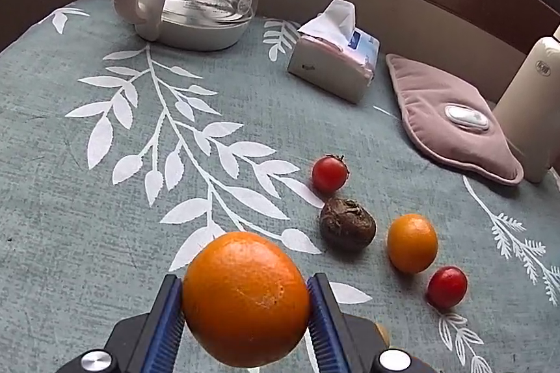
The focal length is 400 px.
If you spun the picture half a turn, which of the pink padded warmer or the orange at (x=243, y=297) would sit lower in the frame? Answer in JSON.
Answer:
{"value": "the pink padded warmer"}
Compared with the right side of the image, does the left side show more or less of the pink padded warmer? Answer in JSON.
Answer:
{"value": "less"}
For someone standing opposite the camera and facing it, is the pink padded warmer to their left or right of the orange at (x=243, y=297)? Answer in JSON.
Answer:
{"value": "left"}
If this photo were flipped upside down, would the pink padded warmer appear below the orange at (x=243, y=297)? Answer in JSON.
Answer:
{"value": "yes"}
